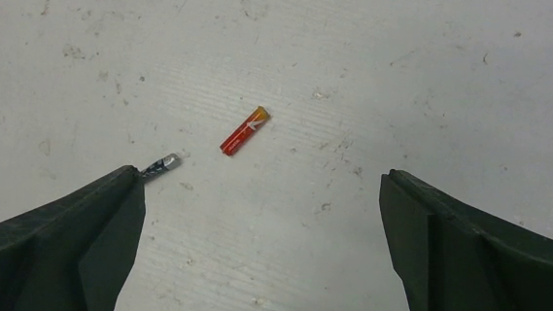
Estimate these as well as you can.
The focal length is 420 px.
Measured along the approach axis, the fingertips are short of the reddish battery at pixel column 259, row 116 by 119 millimeters.
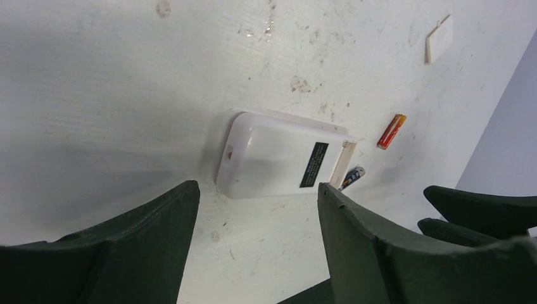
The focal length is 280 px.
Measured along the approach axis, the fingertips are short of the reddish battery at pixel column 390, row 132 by 127 millimeters.
